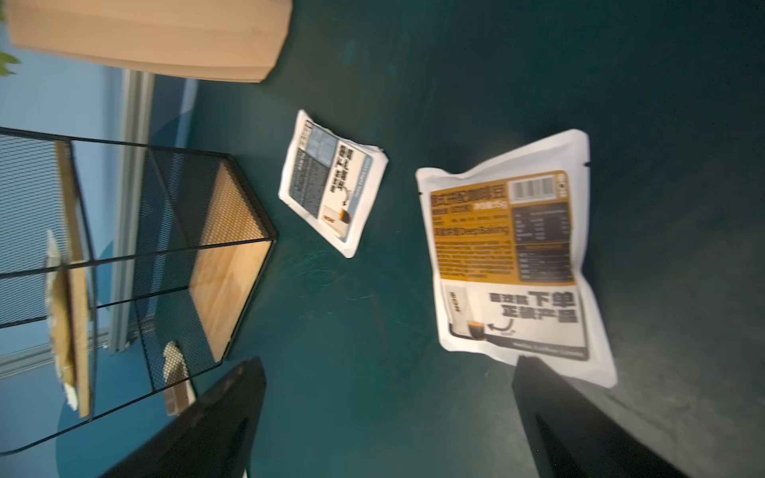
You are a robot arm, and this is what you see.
The side of the gripper that the wooden board at pixel x=78, y=274 is on is the left.
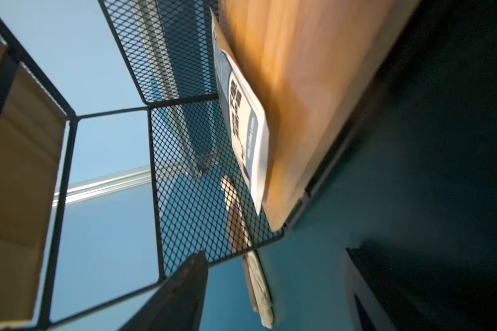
The side of the gripper that the wooden board at pixel x=26, y=149 is on is the left.
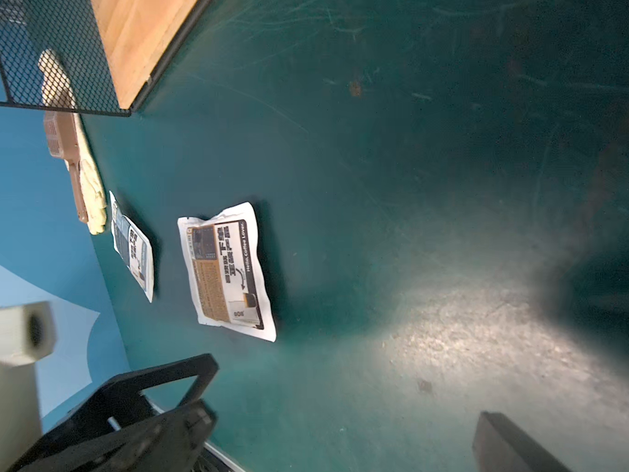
The side of the gripper that the wooden board at pixel x=139, y=26 is on is the left.
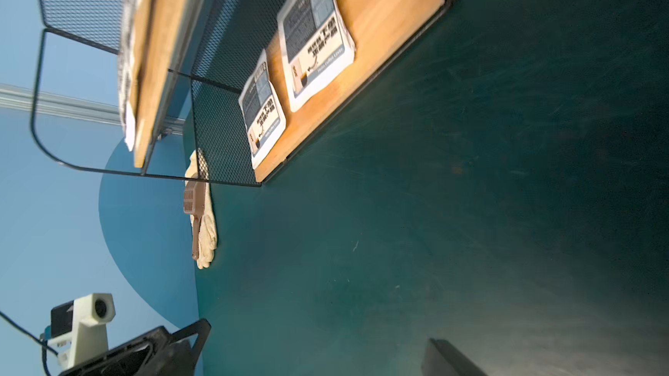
The side of the gripper that the wooden board at pixel x=382, y=20 is on is the right.
